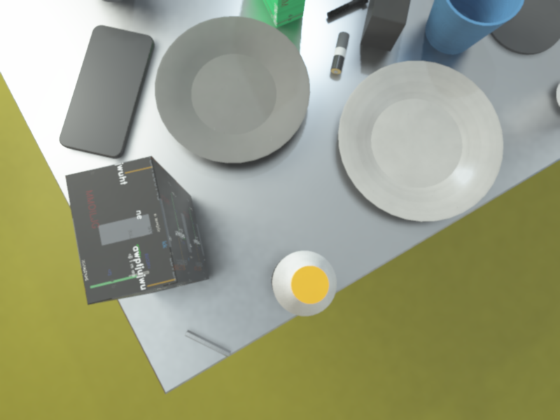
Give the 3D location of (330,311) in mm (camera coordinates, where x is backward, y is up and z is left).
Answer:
(-1124, -271, -134)

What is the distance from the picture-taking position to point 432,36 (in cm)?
51.6

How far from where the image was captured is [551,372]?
3.670 feet

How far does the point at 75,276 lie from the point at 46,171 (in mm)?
302

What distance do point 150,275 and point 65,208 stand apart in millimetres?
967

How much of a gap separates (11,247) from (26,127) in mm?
336

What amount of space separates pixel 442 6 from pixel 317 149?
0.207 metres

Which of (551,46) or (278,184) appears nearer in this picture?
(278,184)

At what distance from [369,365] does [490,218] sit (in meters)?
0.530

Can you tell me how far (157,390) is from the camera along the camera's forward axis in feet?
3.544

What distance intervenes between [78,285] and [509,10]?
1.106 meters

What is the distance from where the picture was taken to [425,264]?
1.151 meters

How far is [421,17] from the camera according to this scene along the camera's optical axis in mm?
538

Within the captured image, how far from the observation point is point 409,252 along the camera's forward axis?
3.787 ft

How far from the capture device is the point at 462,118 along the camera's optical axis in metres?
0.512

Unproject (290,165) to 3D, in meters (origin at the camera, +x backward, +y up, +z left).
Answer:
(-0.504, 0.053, -0.013)

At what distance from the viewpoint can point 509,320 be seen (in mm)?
1135

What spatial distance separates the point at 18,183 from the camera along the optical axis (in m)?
1.148

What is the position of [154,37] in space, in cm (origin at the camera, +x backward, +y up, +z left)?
(-52.2, 21.5, 15.7)
